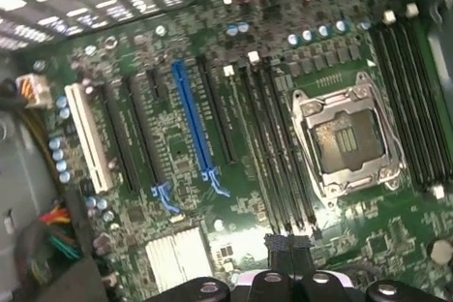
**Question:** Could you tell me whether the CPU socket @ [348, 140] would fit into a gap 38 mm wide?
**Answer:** No.

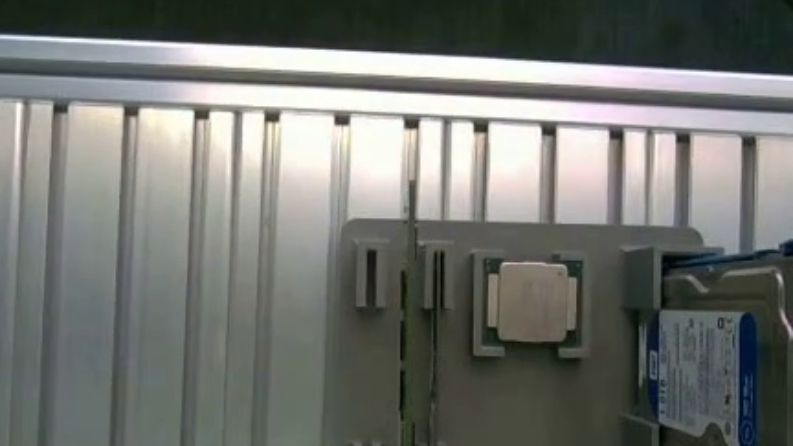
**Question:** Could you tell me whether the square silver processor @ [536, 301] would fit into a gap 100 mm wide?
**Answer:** Yes.

